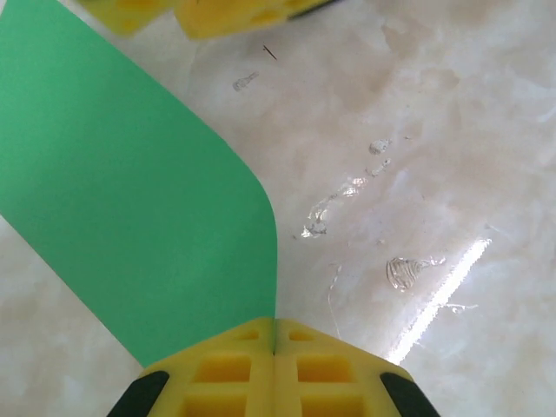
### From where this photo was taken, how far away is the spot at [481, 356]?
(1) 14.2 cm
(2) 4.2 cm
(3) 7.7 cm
1

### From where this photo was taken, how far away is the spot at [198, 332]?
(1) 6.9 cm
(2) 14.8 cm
2

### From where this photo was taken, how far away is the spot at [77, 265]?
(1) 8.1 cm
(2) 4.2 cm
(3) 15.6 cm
3

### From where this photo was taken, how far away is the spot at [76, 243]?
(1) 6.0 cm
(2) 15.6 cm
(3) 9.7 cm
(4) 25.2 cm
2

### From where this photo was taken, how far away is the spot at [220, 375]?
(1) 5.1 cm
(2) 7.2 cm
2

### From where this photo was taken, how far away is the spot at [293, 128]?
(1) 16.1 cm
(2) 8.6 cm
1

